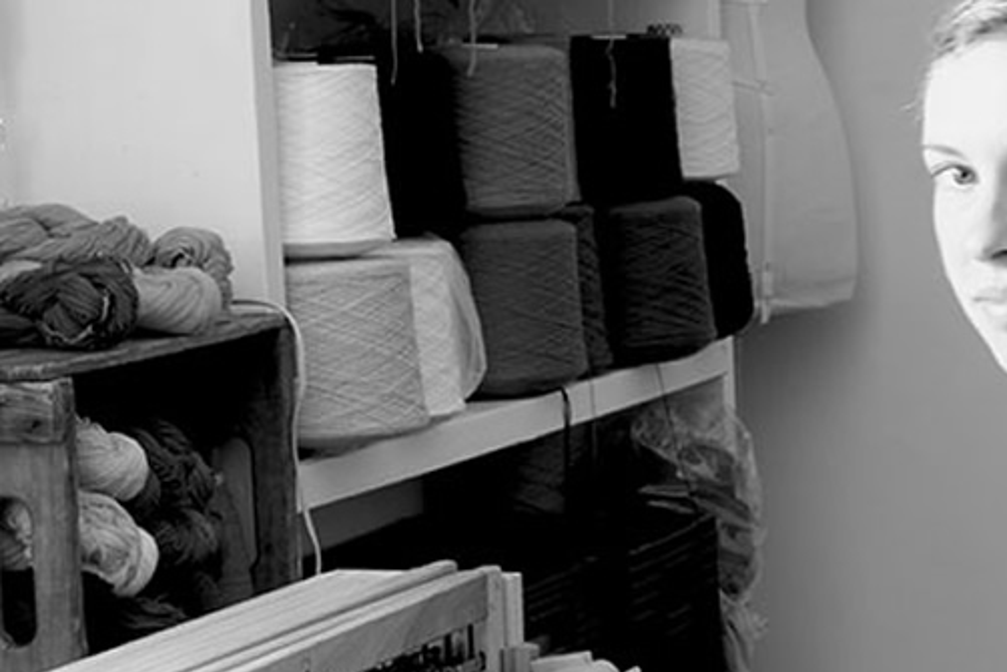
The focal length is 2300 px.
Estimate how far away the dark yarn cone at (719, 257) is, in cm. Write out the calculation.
Edges: (702, 180), (741, 331)
Real size ~ 21.5 cm
Size in the image = sqrt((741 - 702)**2 + (331 - 180)**2) = 156 px
Distance from the camera = focal length * real size / size in the image = 2300 * 21.5 / 156 = 317.0 cm
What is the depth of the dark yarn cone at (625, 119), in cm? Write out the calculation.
Edges: (615, 37), (629, 202)
Real size ~ 20.9 cm
Size in the image = sqrt((629 - 615)**2 + (202 - 37)**2) = 166 px
Distance from the camera = focal length * real size / size in the image = 2300 * 20.9 / 166 = 289.6 cm
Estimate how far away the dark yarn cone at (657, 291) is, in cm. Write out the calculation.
Edges: (646, 201), (666, 360)
Real size ~ 20.6 cm
Size in the image = sqrt((666 - 646)**2 + (360 - 201)**2) = 160 px
Distance from the camera = focal length * real size / size in the image = 2300 * 20.6 / 160 = 296.1 cm
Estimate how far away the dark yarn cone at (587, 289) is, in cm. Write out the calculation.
Edges: (574, 204), (607, 369)
Real size ~ 20.8 cm
Size in the image = sqrt((607 - 574)**2 + (369 - 204)**2) = 168 px
Distance from the camera = focal length * real size / size in the image = 2300 * 20.8 / 168 = 284.8 cm
